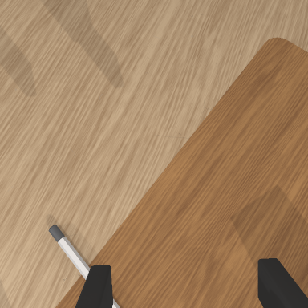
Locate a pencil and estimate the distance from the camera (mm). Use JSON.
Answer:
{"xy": [72, 253], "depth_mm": 252}

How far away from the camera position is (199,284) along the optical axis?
254 mm

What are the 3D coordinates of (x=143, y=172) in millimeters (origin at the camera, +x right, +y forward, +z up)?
(-9, 285, -16)

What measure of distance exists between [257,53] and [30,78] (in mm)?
228

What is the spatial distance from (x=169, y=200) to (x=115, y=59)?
0.500ft

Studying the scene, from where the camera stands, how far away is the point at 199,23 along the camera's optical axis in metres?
0.35

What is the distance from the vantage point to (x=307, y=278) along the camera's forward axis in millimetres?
258

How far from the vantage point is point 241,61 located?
0.33 metres

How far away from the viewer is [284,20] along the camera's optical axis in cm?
35.3

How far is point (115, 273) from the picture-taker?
255 millimetres

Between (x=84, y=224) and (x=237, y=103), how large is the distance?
17.8 centimetres

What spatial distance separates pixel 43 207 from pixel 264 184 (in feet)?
0.62

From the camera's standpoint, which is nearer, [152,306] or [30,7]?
[152,306]

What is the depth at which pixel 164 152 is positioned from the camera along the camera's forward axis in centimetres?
29.3

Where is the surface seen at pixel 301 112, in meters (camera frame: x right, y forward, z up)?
(0.142, 0.313, 0.040)

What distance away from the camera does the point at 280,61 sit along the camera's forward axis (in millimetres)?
333
